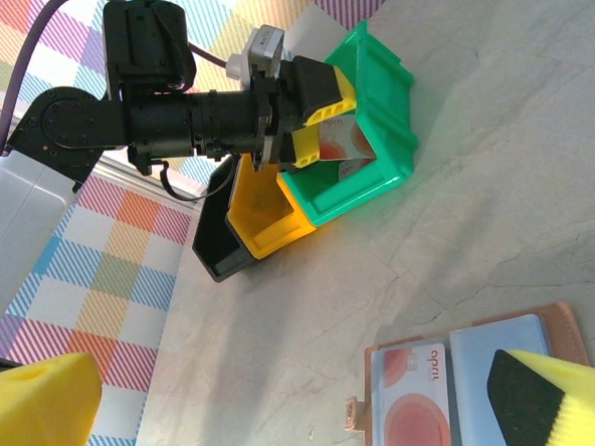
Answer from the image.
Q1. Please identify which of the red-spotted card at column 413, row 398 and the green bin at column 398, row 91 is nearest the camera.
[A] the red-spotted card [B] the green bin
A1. [A] the red-spotted card

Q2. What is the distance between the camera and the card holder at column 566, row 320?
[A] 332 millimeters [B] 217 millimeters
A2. [B] 217 millimeters

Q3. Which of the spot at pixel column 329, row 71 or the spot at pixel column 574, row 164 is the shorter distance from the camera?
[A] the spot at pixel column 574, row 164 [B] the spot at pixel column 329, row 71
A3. [A] the spot at pixel column 574, row 164

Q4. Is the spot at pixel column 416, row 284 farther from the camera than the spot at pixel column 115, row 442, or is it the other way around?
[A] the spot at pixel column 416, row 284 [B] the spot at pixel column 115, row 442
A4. [B] the spot at pixel column 115, row 442

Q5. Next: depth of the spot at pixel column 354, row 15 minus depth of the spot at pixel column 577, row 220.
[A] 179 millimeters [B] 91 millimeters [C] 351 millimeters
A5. [C] 351 millimeters

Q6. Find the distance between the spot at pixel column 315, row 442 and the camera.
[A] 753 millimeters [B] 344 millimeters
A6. [B] 344 millimeters

